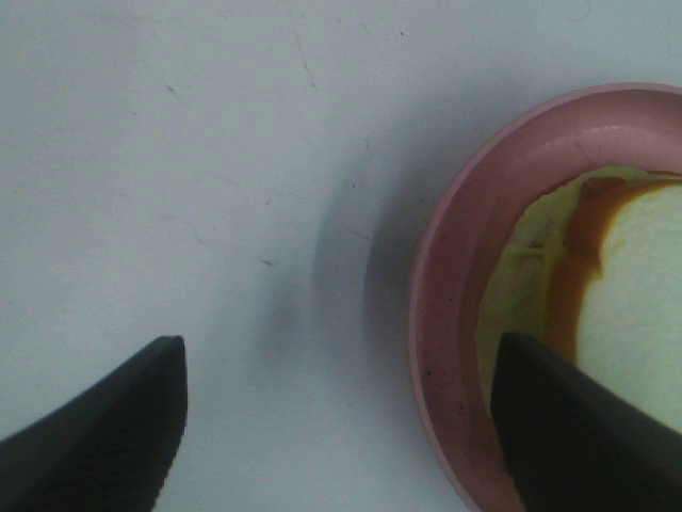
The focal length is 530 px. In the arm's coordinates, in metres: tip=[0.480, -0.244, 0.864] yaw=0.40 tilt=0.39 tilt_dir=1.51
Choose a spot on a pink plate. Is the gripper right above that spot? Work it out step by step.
Pink plate: pixel (621, 123)
Going straight down, the gripper lands at: (288, 302)
Offset right in the picture ≈ 0.147 m
Offset up in the picture ≈ 0.080 m
Picture right, in the arm's axes = (cos(yaw), sin(yaw)) = (cos(0.40), sin(0.40)) = (0.921, 0.389)
Picture up, in the arm's axes = (-sin(yaw), cos(yaw)) = (-0.389, 0.921)
Move = offset right · picture right + offset up · picture up = 0.147 · (0.921, 0.389) + 0.080 · (-0.389, 0.921) = (0.104, 0.131) m
New position = tip + move = (0.480, -0.244) + (0.104, 0.131) = (0.584, -0.113) m
Distance to move = √(0.104² + 0.131²) = 0.167 m
Lined up (within 0.02 m)? 0.167 ≥ 0.02, so no
